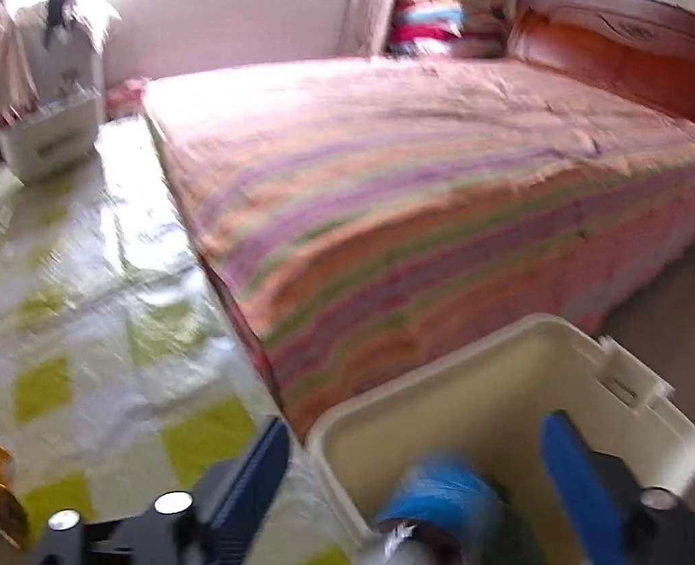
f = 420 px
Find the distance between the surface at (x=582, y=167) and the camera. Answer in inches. 23.4 in
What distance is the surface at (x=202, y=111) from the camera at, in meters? 0.850 m
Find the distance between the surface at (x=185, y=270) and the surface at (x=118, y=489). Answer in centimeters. 20.8 cm
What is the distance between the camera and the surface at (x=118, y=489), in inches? 7.4 in
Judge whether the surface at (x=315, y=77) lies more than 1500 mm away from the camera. no
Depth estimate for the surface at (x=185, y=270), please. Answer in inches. 14.0 in
